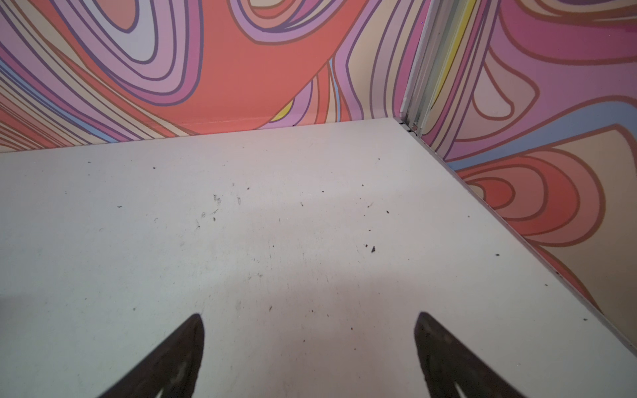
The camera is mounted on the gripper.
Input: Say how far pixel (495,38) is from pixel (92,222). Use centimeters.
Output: 52.3 centimeters
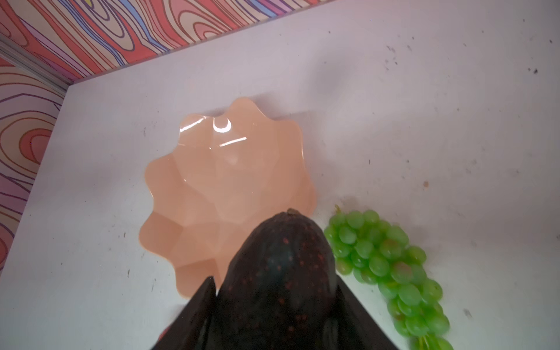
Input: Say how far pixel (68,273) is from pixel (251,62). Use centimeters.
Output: 51.8 centimeters
